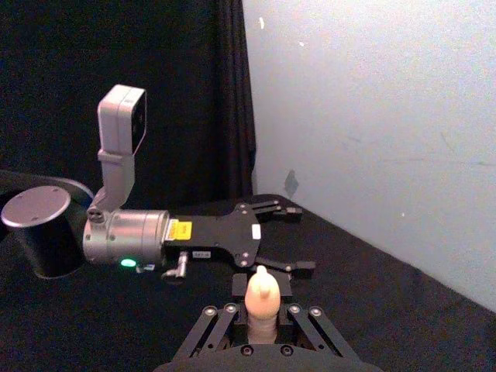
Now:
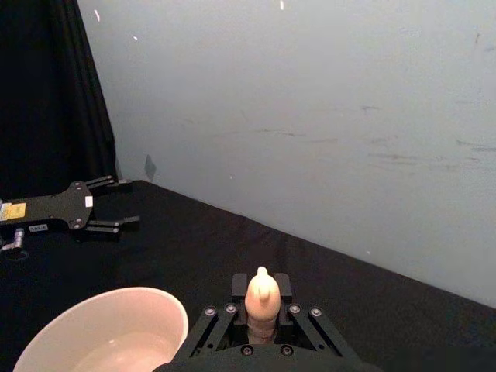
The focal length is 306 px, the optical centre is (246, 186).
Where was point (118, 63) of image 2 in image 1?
[276, 72]
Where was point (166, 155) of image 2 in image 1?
[314, 173]
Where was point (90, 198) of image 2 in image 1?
[257, 227]
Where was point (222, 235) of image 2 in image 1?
[389, 289]
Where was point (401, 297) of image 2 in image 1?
out of view
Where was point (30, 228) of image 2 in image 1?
[194, 253]
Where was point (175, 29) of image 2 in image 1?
[356, 32]
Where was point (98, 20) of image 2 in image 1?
[262, 28]
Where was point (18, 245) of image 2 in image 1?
[182, 273]
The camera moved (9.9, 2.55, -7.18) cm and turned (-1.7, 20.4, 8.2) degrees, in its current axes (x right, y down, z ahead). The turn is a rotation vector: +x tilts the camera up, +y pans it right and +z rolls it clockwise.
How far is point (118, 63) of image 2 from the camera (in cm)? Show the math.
Match in image 1: (276, 72)
Lens distortion: small
Without the rotation = (276, 72) rotated by (1.7, -20.4, -8.2) degrees = (147, 62)
Disparity in x = 147 - 118 = 29 px
Pixels from centre = 147 - 246 = -99 px
Depth = (focal length × move right - pixels from centre × move ahead) / disparity = (306 × 9.9 - (-99) × (-7.18)) / 29 = (3029.4 - 710.82) / 29 = 2318.58 / 29 = 80.0 cm
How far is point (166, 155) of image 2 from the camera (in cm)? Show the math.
Match in image 1: (314, 173)
Lens distortion: small
Without the rotation = (314, 173) rotated by (1.7, -20.4, -8.2) degrees = (201, 162)
Disparity in x = 201 - 166 = 35 px
Pixels from centre = 201 - 246 = -45 px
Depth = (focal length × move right - pixels from centre × move ahead) / disparity = (306 × 9.9 - (-45) × (-7.18)) / 35 = (3029.4 - 323.1) / 35 = 2706.3 / 35 = 77.3 cm
